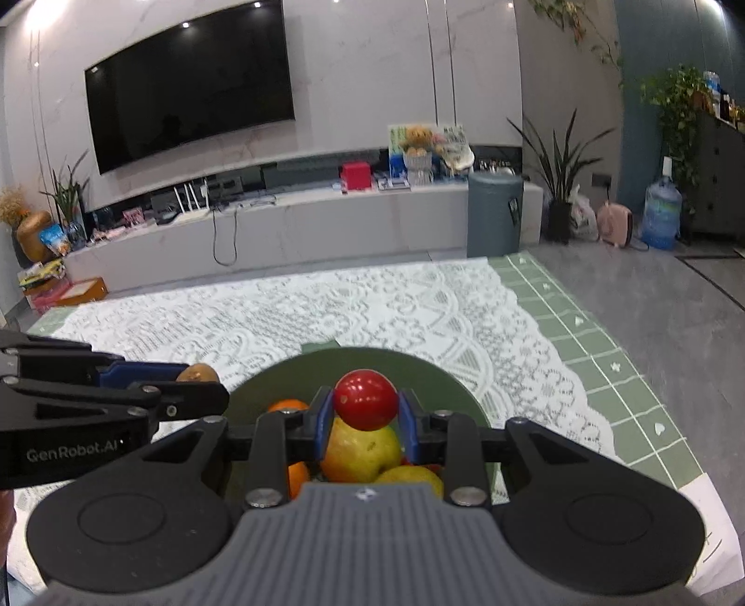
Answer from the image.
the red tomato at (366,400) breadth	0.03 metres.
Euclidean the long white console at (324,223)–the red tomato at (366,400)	1.52 metres.
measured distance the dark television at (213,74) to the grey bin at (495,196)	1.45 metres.
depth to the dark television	1.28 metres.
